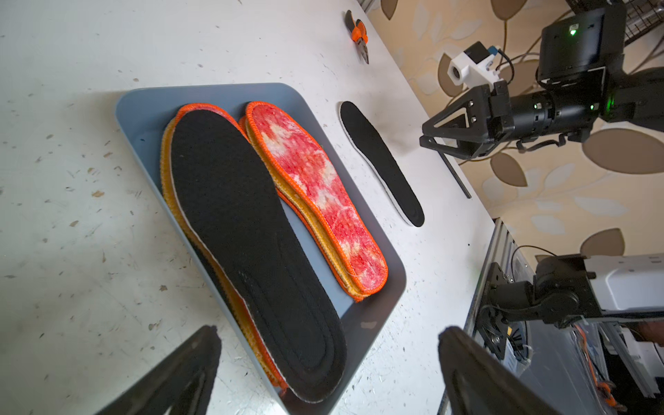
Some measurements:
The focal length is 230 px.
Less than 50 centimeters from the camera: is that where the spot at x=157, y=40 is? yes
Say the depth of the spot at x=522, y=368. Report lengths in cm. roughly 41.5 centimeters
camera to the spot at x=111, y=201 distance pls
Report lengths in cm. roughly 17.3 centimeters
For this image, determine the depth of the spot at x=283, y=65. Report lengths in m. roughly 0.352 meters
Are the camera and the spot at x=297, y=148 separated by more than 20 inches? no
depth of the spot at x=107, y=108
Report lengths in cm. roughly 19.4 centimeters
